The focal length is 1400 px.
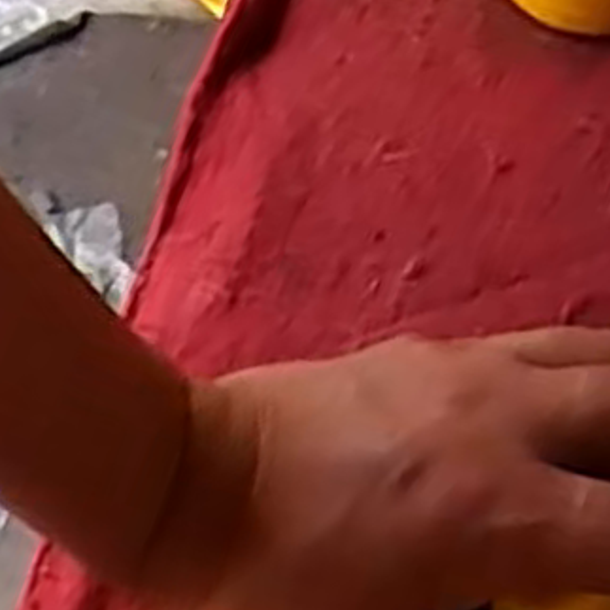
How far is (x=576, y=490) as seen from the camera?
346 mm

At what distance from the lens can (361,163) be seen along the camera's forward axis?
506 mm

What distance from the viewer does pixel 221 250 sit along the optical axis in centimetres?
47.6

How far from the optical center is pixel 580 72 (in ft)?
1.740

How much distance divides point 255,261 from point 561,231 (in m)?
0.105

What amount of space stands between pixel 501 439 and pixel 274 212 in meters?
0.162

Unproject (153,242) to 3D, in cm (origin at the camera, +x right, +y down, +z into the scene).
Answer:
(-5.2, -2.2, 48.5)

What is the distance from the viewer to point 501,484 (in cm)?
34.5

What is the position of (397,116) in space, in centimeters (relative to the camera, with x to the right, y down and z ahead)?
(3.4, -7.0, 52.4)

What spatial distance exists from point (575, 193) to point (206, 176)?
130 millimetres

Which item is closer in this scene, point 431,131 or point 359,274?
point 359,274

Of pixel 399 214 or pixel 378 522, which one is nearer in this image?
pixel 378 522

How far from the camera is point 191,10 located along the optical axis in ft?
6.100

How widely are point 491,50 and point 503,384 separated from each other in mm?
214

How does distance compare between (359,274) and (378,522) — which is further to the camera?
(359,274)

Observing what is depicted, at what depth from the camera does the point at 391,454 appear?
1.157 feet

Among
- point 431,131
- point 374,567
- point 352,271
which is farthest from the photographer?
point 431,131

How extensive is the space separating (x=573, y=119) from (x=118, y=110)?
4.336 ft

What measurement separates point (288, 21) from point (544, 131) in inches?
4.67

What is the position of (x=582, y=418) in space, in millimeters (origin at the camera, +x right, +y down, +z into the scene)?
(70, 29, 360)

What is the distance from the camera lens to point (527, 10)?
0.551m

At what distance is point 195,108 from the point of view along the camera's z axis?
51.7cm

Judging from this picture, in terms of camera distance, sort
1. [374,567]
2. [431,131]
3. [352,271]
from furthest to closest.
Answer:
[431,131] → [352,271] → [374,567]
